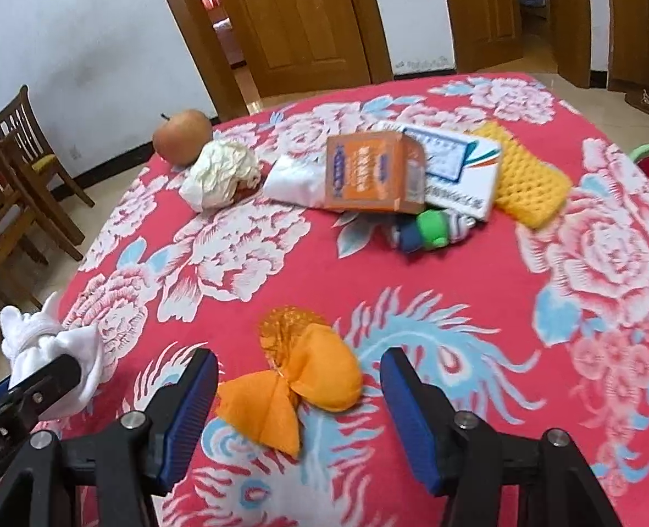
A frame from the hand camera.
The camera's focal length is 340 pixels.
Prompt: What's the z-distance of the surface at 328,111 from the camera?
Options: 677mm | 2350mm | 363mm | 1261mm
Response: 363mm

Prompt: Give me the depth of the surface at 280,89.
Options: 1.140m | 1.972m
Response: 1.972m

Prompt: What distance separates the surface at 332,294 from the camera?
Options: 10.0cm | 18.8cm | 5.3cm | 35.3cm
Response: 18.8cm

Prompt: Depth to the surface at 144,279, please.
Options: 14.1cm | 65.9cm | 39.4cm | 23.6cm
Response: 23.6cm

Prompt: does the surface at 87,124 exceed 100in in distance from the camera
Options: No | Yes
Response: No

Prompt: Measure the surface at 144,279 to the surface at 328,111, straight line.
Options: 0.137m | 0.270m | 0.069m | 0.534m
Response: 0.270m

